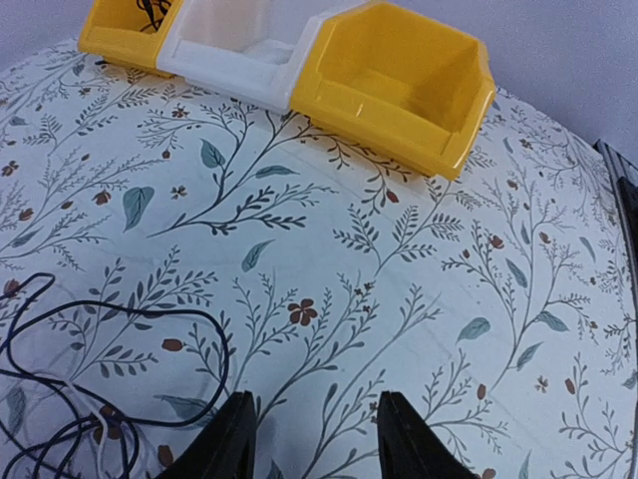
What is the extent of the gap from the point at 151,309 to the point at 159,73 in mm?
229

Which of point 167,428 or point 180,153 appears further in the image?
point 180,153

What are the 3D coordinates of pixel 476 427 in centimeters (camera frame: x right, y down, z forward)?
(7.7, 9.2, 13.3)

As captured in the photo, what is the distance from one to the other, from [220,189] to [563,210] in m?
0.289

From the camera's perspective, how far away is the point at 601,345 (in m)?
0.171

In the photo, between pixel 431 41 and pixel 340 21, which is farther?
pixel 431 41

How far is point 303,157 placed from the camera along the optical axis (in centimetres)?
22.7

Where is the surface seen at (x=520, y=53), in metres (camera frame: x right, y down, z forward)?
(0.310, -0.274, 0.399)

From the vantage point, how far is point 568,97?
402mm

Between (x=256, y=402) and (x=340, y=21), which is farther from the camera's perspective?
(x=340, y=21)

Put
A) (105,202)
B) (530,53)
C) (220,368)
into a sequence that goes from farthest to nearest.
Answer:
(530,53)
(105,202)
(220,368)

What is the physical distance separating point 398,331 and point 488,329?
0.057 meters

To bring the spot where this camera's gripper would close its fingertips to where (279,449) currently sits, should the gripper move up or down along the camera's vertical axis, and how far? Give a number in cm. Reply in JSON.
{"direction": "down", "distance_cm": 3.5}

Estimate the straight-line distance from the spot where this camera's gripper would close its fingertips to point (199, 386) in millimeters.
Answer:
61

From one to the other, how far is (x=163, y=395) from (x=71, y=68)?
349 millimetres

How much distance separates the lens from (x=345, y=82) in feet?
0.933

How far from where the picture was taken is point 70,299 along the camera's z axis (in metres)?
0.137

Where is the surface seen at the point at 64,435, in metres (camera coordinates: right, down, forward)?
(-0.107, 0.085, 0.099)

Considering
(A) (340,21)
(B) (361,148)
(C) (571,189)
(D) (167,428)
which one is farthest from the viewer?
(C) (571,189)

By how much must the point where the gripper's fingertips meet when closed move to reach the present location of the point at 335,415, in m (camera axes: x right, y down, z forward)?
(0.008, 0.025, 0.037)

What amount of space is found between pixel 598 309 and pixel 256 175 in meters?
0.267

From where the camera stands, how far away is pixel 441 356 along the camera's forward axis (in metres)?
0.154

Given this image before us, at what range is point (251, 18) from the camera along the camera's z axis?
300 millimetres

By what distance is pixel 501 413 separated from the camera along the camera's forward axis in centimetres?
13.8

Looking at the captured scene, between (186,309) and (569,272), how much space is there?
25.8cm

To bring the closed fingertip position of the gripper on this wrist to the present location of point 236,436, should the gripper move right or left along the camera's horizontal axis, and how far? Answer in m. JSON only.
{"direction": "left", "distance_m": 0.021}

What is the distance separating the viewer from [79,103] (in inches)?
9.16
